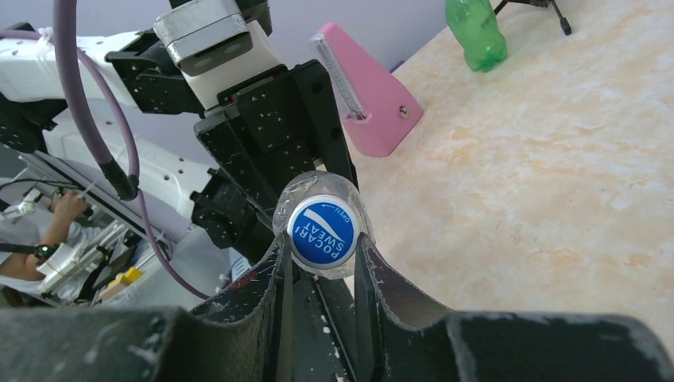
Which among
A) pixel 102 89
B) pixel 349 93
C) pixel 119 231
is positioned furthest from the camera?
pixel 119 231

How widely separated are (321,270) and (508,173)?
0.314 meters

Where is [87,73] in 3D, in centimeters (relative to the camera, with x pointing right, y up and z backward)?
(-23.9, 11.4, -32.4)

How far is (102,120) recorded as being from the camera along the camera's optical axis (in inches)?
17.01

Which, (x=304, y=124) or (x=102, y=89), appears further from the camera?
(x=102, y=89)

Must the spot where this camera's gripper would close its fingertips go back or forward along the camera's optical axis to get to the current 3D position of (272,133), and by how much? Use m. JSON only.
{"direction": "forward", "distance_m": 0.089}

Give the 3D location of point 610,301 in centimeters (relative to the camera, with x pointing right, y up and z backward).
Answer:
(19.8, -7.8, -24.6)

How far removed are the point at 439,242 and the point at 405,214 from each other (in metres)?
0.070

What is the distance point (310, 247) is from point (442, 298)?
0.766ft

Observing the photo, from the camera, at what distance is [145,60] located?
29.1 centimetres

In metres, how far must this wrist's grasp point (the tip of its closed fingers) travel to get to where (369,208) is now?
0.338

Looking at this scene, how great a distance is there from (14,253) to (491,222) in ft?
5.054

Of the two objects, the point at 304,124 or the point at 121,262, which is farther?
the point at 121,262

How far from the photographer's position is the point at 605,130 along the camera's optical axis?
34.0 centimetres

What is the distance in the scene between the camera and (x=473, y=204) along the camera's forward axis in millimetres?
379

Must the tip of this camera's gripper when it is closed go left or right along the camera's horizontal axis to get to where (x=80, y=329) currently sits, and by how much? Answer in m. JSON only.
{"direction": "left", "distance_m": 0.021}

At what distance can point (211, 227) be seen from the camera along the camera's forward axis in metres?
0.459

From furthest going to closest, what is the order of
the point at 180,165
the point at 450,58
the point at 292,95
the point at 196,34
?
the point at 450,58 → the point at 180,165 → the point at 292,95 → the point at 196,34

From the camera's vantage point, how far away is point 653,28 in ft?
1.285

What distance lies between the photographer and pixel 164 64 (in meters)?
0.291

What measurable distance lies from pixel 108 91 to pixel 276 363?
0.352 meters

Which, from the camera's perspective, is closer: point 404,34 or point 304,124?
point 304,124

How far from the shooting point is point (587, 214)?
296mm

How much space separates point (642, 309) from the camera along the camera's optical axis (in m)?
0.232

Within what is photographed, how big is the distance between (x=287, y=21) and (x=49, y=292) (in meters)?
1.238

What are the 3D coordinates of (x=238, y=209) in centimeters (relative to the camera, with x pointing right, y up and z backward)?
(-13.3, -2.2, -46.1)

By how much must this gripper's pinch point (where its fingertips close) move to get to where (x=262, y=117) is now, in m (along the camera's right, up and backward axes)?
(-0.045, 0.071, -0.078)
